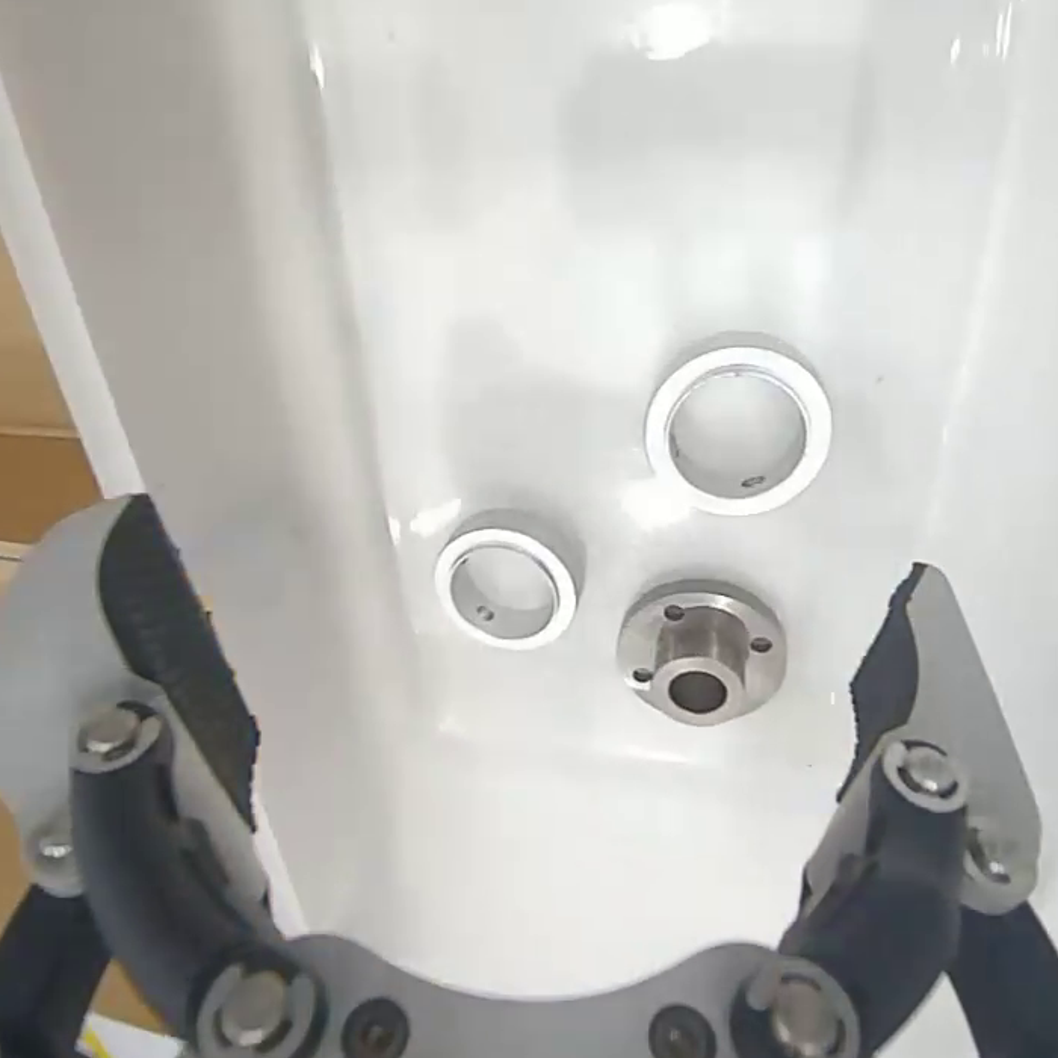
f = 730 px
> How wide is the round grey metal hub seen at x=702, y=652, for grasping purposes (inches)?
roughly 2.2 inches
